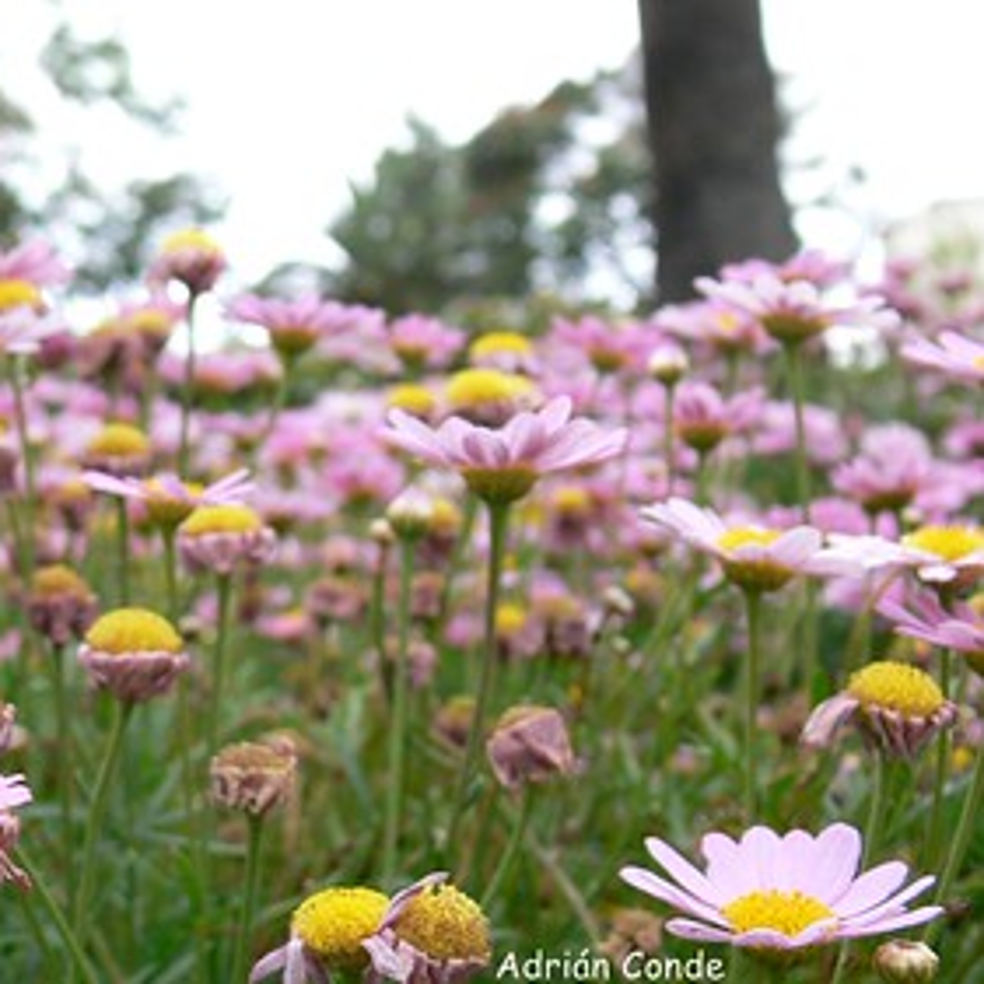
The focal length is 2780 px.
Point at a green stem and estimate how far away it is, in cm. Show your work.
Position in the image: (481, 667)
Opposite edges: (449, 845), (506, 506)
Span in the image = √((506 − 449)² + (845 − 506)²) = 344 px
Physical span ≈ 5.5 cm
Distance from the camera = focal length × physical span ÷ span in the image = 2780 × 5.5 ÷ 344 = 44.4 cm
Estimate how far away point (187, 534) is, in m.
0.505
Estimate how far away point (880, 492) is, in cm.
59.8
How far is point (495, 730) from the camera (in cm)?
45.8
